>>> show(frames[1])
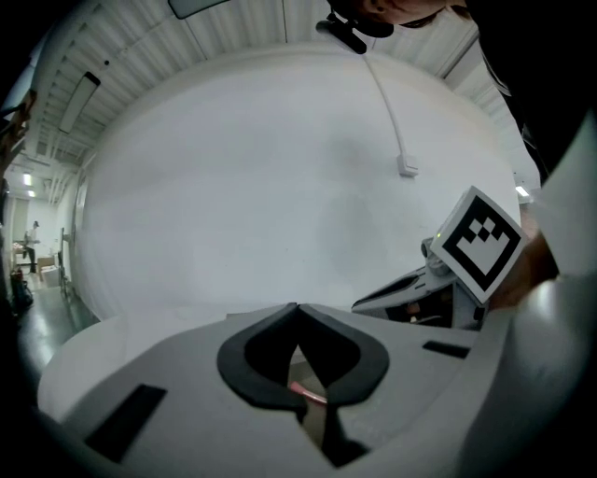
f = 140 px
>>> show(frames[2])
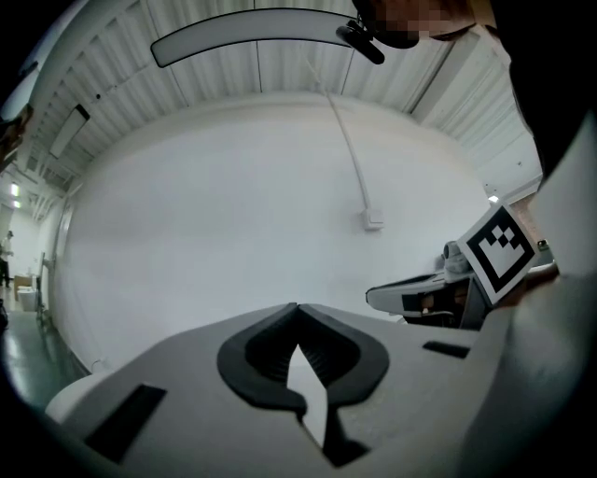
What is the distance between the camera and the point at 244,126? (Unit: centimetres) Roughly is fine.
64

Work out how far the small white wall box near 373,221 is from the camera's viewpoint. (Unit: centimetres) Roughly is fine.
56

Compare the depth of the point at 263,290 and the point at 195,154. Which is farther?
point at 195,154

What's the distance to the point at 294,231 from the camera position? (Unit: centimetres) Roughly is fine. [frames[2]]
55

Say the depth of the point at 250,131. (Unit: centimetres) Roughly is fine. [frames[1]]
51

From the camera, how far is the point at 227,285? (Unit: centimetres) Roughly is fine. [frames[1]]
49

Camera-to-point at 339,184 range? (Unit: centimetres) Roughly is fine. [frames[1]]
50

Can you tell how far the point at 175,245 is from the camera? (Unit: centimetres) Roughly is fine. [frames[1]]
50

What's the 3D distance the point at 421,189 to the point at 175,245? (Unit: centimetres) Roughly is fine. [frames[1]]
110

